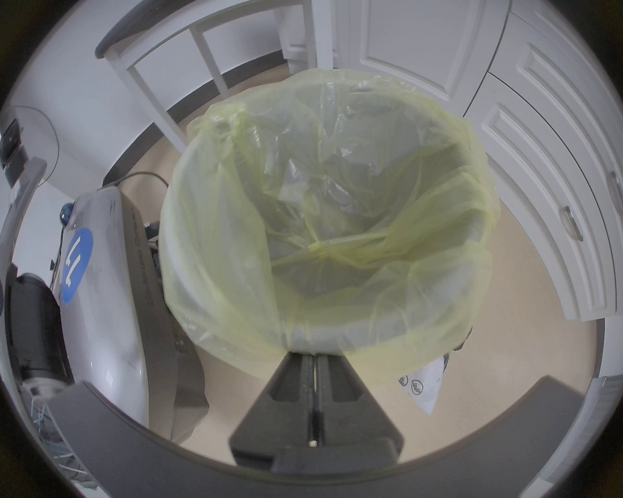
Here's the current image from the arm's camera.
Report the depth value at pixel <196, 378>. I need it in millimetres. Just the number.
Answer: 200
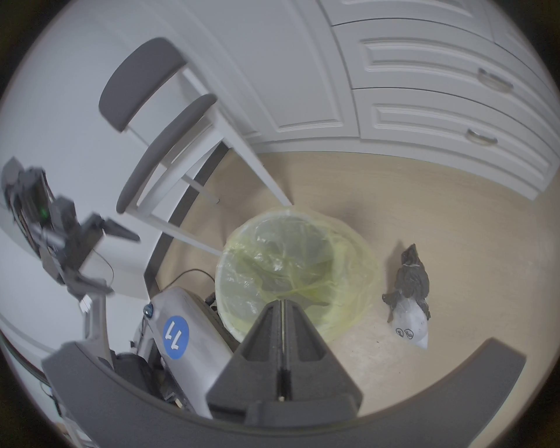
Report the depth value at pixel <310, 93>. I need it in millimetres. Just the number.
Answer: 386
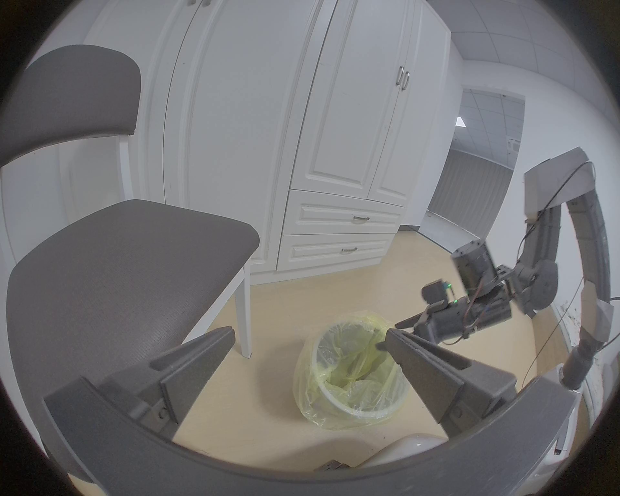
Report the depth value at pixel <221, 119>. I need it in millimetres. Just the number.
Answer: 352
